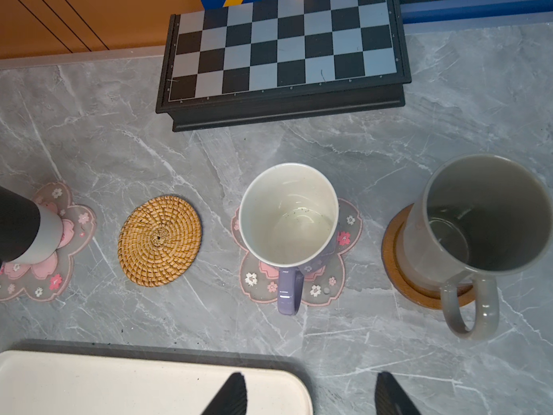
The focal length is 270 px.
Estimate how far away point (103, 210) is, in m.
0.36
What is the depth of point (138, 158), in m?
0.37
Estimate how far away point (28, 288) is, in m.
0.34
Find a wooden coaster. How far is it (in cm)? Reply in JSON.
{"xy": [424, 297], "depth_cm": 26.9}
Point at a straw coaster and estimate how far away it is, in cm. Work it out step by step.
Position in the image: (160, 235)
Opposite edges: (120, 266), (198, 216)
Apparent size = √((198 - 120)² + (266 - 216)²) = 93 px
True size ≈ 10.7 cm
Distance from the camera = focal length × true size / apparent size = 270 × 10.7 / 93 = 31.1 cm
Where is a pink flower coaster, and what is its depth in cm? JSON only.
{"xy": [40, 280], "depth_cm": 33.9}
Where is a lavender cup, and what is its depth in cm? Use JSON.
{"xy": [288, 208], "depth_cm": 30.4}
